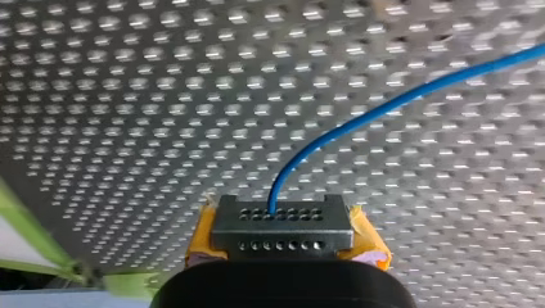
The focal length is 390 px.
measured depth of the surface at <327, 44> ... 20.6 cm
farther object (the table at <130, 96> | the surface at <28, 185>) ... the surface at <28, 185>
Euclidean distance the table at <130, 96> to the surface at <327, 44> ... 13.9 cm
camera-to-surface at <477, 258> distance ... 29.9 cm
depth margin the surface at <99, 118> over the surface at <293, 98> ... 4.9 cm
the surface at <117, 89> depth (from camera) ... 25.8 cm
